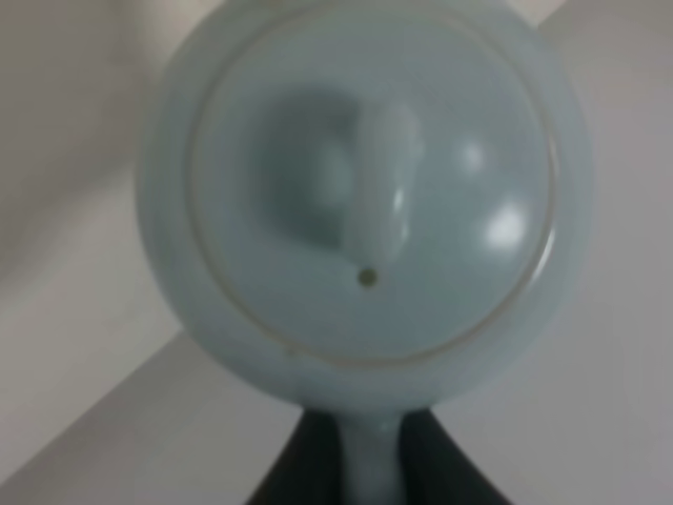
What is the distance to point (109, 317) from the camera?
0.956 feet

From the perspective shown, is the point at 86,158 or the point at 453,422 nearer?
the point at 86,158

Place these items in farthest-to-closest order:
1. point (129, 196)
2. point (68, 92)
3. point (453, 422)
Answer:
point (453, 422) → point (129, 196) → point (68, 92)

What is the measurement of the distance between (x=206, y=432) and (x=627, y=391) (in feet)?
1.004

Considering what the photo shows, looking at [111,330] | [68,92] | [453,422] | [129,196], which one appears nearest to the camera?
[68,92]

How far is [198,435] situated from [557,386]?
0.262 metres

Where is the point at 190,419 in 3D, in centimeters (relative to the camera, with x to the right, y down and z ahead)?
(-9.4, 10.6, 41.5)

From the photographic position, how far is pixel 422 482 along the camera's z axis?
8.9 cm

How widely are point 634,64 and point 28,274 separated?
0.504 meters

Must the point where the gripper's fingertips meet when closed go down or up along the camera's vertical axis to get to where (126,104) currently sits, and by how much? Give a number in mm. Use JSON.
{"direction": "up", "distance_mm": 76}

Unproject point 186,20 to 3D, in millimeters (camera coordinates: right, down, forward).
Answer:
(-43, -68, 184)

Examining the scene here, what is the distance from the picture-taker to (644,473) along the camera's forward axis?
0.461 metres

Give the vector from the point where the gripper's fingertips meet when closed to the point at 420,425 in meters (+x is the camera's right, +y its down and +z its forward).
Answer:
(0.009, -0.003, -0.015)

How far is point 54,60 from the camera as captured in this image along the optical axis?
15.9 centimetres

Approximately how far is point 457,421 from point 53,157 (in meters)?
0.360

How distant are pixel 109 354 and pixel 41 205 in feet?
0.485

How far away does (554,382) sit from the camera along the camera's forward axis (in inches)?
18.64

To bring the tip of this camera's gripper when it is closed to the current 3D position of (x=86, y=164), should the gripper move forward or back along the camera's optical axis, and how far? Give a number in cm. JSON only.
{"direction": "forward", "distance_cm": 7.8}

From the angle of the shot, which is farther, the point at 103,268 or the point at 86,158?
the point at 103,268

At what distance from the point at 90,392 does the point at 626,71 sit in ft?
1.565

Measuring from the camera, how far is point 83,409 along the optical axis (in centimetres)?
36.4

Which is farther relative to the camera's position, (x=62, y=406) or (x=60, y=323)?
(x=62, y=406)

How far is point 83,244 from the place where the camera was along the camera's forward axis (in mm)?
230

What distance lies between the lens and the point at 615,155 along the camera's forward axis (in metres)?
0.515

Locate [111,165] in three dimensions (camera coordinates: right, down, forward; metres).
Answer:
(-0.072, -0.030, 0.208)

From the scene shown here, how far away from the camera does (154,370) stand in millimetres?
400

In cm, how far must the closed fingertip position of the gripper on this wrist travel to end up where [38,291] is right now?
15.8
